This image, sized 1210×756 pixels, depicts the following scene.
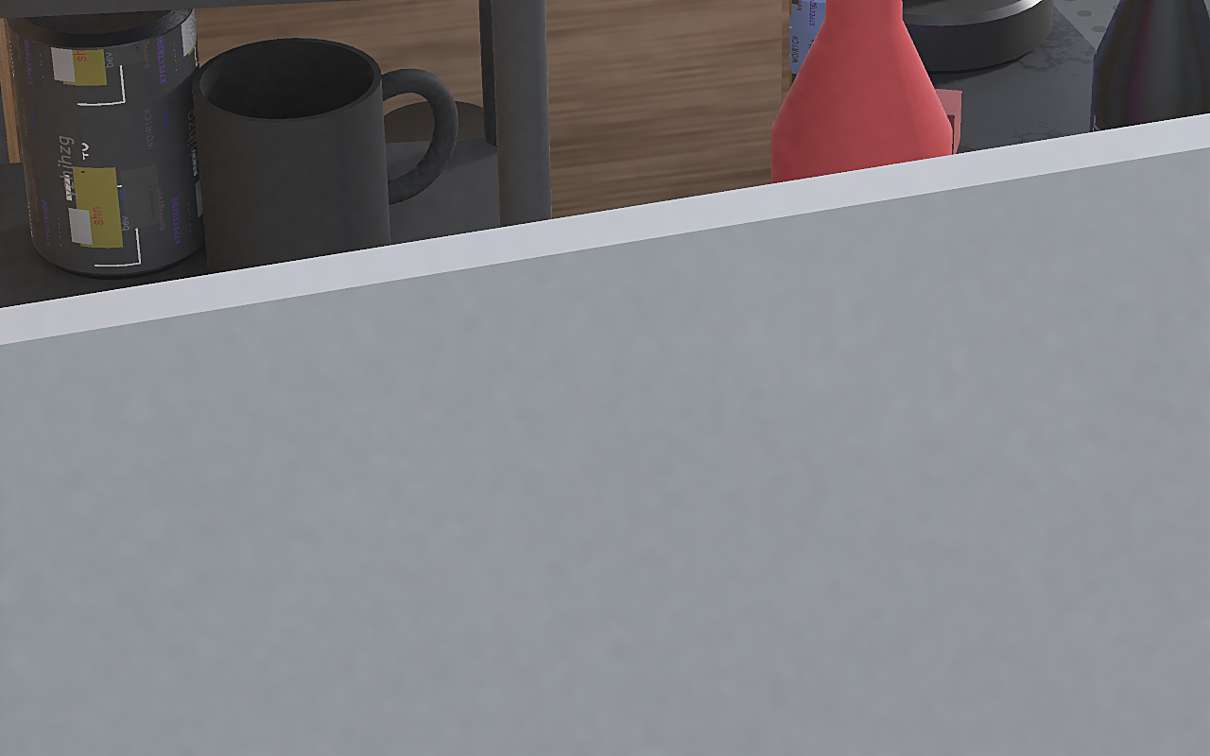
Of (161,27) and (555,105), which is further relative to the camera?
(555,105)

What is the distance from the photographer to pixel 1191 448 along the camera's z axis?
3.775 feet

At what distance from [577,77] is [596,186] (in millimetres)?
59

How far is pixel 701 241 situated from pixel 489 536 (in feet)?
0.358

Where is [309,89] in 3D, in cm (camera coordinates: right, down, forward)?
(-12.0, -11.7, 151.3)

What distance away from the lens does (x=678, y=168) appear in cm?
177.8

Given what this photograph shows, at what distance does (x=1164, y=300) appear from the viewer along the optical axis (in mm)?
1119

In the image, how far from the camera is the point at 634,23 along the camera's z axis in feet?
5.689

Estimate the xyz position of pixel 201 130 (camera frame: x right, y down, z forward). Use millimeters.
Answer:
(-159, -97, 1465)

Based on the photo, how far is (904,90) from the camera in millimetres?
1526

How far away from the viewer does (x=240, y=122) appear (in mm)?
1444

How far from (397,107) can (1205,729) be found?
64.3 cm

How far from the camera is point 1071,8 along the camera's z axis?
3.747m

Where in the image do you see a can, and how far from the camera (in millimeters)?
(110,139), 1467 millimeters

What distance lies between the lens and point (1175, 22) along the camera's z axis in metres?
1.684

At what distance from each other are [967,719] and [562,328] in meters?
0.212

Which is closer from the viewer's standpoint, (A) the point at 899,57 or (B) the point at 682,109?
(A) the point at 899,57

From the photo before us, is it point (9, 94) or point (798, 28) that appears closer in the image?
point (9, 94)
